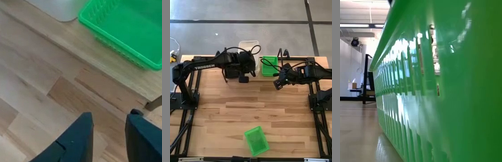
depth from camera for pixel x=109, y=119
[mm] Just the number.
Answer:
332
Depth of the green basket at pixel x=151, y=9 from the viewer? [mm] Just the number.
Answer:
319
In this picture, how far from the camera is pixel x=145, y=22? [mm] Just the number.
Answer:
316
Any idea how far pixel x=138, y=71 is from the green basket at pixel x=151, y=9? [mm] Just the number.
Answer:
94
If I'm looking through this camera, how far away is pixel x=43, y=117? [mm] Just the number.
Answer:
343
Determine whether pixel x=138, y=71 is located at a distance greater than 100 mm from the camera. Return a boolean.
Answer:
True
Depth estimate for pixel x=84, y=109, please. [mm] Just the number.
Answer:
340
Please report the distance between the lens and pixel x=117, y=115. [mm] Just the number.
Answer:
333
